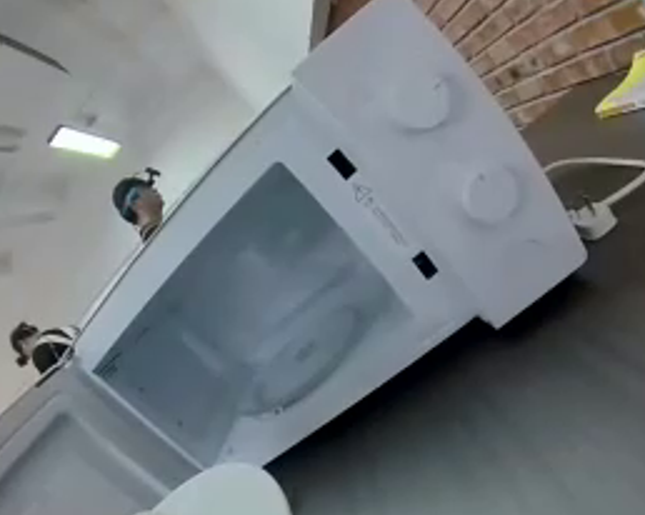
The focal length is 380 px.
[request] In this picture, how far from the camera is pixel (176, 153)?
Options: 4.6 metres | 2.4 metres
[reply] 4.6 metres
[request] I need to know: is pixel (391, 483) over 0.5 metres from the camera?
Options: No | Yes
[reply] No
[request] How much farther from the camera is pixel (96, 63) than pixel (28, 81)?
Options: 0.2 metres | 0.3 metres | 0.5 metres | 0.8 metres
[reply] 0.8 metres
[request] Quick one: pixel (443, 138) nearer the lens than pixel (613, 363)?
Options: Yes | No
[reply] No
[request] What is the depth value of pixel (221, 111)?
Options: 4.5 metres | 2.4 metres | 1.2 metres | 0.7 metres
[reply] 4.5 metres
